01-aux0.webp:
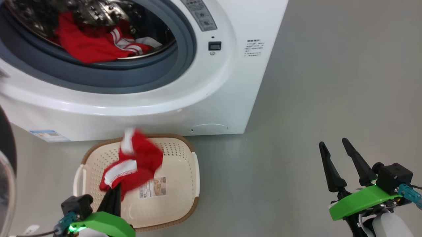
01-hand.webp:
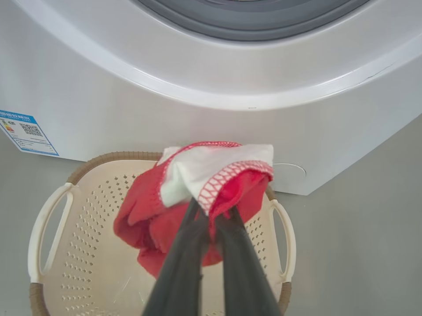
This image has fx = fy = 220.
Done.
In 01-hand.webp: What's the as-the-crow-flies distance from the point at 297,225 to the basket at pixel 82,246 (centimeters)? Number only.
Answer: 38.9
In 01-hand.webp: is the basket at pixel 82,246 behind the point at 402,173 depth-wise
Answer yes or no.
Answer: no
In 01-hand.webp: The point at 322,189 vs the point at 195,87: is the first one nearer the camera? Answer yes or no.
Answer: no
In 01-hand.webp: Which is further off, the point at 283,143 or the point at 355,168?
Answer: point at 355,168
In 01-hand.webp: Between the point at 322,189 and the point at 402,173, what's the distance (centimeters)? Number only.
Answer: 32.2
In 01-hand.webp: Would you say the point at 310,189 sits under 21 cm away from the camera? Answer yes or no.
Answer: no
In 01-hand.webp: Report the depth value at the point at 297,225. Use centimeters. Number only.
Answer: 44.9
